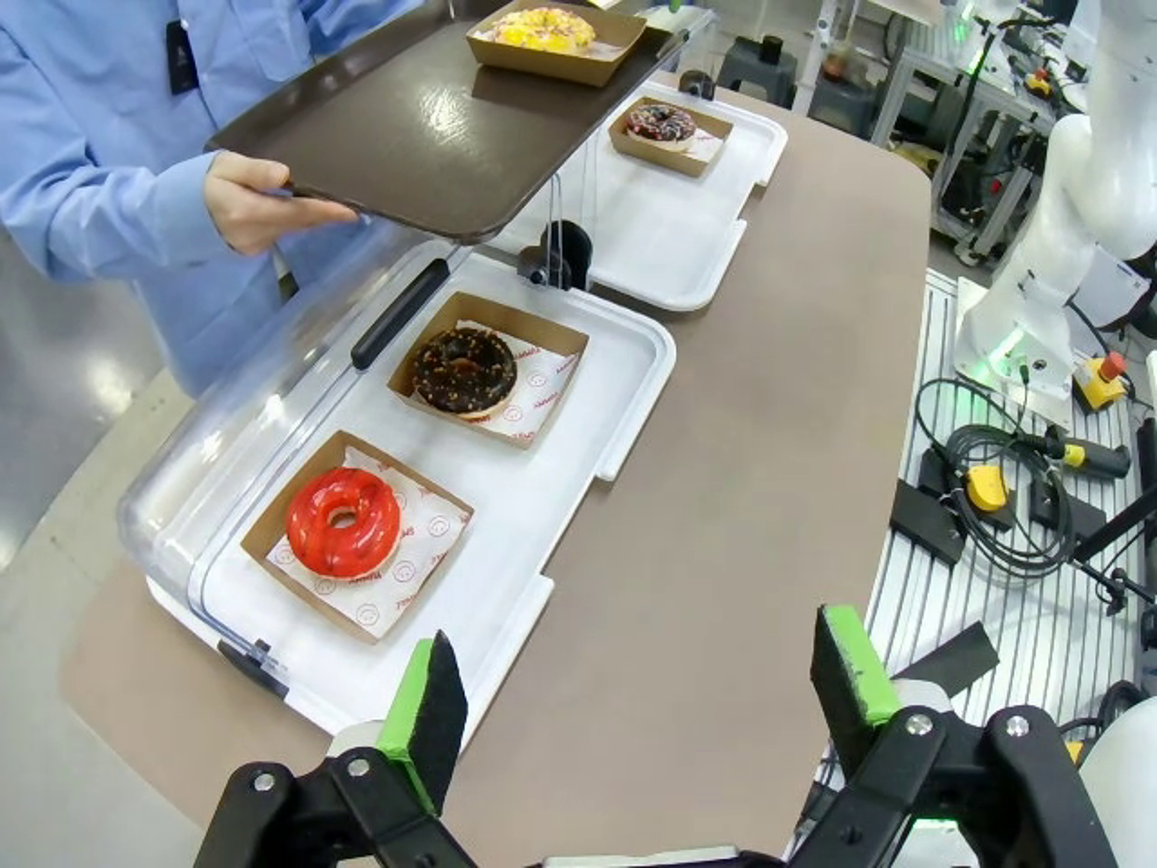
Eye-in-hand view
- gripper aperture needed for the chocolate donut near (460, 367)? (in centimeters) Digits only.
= 9.5
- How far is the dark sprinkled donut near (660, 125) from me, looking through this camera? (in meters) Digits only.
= 0.803
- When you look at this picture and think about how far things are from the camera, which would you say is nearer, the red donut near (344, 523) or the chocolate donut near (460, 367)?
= red donut
